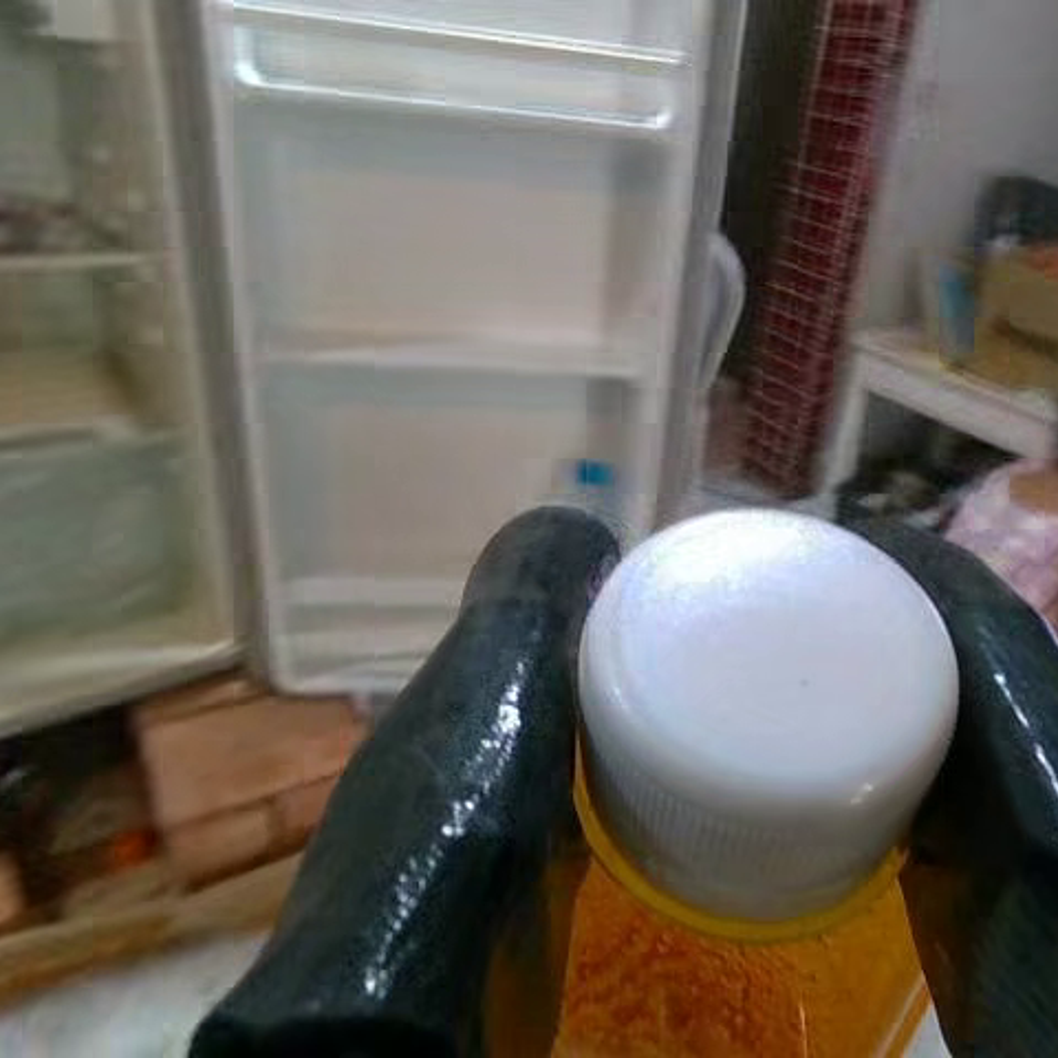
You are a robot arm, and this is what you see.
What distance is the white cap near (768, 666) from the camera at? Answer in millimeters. 65 mm
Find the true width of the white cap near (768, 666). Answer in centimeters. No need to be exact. 3 cm
